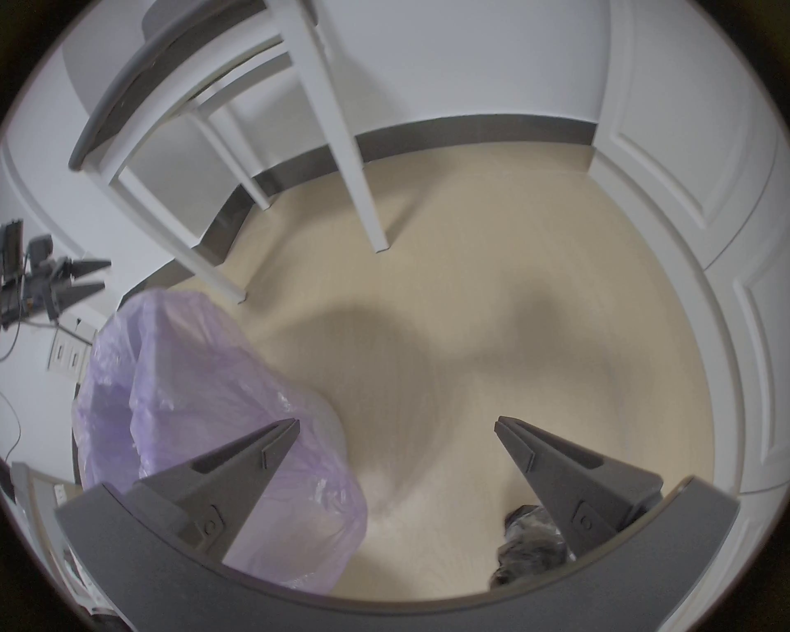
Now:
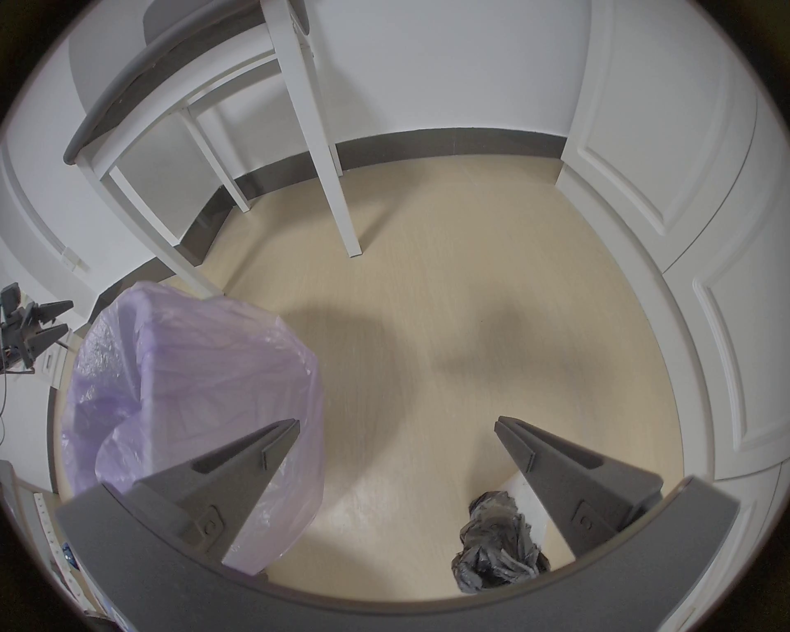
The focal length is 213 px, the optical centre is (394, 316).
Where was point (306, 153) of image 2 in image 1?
[325, 147]
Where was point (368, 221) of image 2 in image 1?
[393, 214]
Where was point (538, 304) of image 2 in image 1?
[578, 301]
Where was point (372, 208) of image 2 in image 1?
[398, 200]
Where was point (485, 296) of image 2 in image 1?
[523, 292]
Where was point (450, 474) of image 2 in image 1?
[484, 485]
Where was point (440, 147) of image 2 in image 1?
[464, 135]
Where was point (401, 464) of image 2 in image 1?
[433, 474]
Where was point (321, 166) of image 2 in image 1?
[341, 159]
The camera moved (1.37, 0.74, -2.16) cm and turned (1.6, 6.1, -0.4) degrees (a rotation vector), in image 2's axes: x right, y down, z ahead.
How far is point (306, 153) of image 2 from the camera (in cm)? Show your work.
Same point in image 1: (325, 147)
Lens distortion: too large to triangulate
Estimated depth ≈ 52.6 cm
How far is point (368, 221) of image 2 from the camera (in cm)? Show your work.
Same point in image 1: (393, 214)
Lens distortion: small
Corrected for the turn = (393, 214) rotated by (-1.6, -6.1, 0.4) degrees = (371, 221)
Disparity in x = 371 − 368 = 3 px, too small to triangulate
Estimated depth ≈ 45.5 cm
